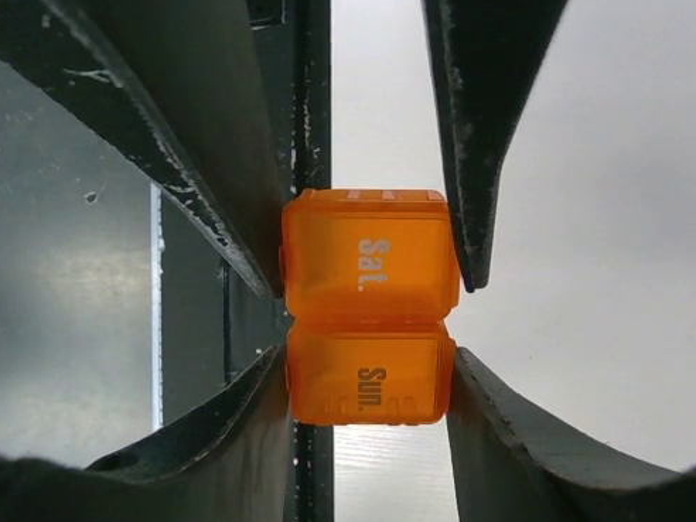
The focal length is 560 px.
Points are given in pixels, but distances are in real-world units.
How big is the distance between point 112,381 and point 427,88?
355mm

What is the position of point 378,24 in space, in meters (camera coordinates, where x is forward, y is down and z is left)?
(0.432, -0.180, -0.024)

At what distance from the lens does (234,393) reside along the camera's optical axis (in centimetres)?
10.6

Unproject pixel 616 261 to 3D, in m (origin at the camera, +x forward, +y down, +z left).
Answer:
(0.371, 0.000, -0.185)

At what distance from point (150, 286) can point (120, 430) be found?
127 mm

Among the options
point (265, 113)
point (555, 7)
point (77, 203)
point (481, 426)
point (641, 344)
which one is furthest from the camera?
point (77, 203)

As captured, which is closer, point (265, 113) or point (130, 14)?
point (130, 14)

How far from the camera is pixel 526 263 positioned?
1.274 feet

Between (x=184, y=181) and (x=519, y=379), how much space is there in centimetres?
33.6

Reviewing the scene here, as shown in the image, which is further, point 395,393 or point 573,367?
point 573,367

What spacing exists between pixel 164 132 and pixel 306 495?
39.6 centimetres

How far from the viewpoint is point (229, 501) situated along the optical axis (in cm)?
7.8

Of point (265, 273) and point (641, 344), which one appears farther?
point (641, 344)

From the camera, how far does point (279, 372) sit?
12.5 cm

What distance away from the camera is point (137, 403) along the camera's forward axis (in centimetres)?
47.0

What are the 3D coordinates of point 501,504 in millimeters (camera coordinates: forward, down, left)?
(81, 37, -23)

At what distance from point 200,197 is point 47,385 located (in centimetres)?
47.7

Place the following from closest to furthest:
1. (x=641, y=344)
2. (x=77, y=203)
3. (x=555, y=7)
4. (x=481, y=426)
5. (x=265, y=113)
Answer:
(x=555, y=7)
(x=481, y=426)
(x=265, y=113)
(x=641, y=344)
(x=77, y=203)

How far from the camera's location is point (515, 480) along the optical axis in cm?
7.3

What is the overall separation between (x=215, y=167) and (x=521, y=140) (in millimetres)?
335

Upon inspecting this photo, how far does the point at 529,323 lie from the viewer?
385 millimetres

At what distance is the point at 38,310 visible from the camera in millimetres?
506

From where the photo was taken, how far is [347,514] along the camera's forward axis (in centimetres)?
41.7
